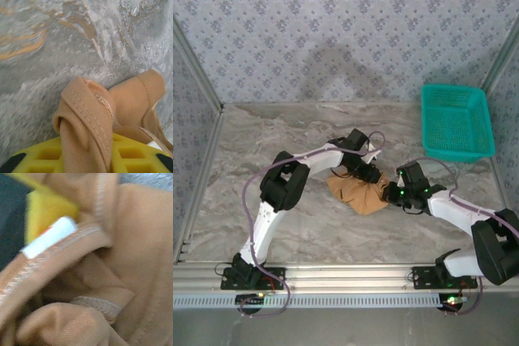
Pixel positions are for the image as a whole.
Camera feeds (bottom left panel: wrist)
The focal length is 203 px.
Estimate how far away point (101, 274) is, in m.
0.098
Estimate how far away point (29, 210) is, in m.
0.087
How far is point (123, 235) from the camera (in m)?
0.105
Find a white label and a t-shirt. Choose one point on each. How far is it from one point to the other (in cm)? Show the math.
White label: pixel (47, 236), depth: about 8.8 cm
T-shirt: pixel (155, 264), depth: about 9.8 cm
Difference in the image plane: about 5.2 cm
Depth difference = 9.8 - 8.8 = 1.0 cm
Total distance = sqrt(difference in the image plane^2 + depth difference^2) = sqrt(5.2^2 + 1.0^2) = 5.3 cm
